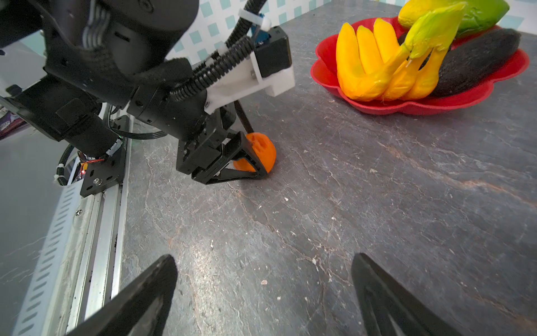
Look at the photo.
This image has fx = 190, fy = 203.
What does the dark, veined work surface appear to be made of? Stone or a stone-effect laminate.
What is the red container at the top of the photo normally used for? It is normally used for holding or serving food.
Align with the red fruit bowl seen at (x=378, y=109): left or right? Looks like right.
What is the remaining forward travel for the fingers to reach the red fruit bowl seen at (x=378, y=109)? That'd be 16.6 cm.
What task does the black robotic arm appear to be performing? The arm appears to be grasping a small orange object on the countertop.
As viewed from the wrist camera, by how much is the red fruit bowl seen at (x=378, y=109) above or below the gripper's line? Offset is 3.6 cm up.
